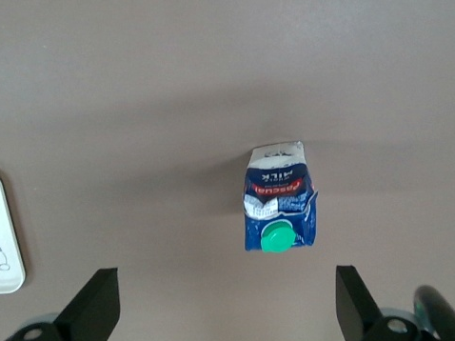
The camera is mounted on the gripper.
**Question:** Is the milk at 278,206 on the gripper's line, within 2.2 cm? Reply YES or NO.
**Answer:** NO

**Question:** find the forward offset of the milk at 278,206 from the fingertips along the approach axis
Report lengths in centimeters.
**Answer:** The milk at 278,206 is 18.5 cm ahead.

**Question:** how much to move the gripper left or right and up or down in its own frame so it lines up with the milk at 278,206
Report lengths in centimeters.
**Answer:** Move the gripper 3.8 cm to the right and 2.6 cm down.

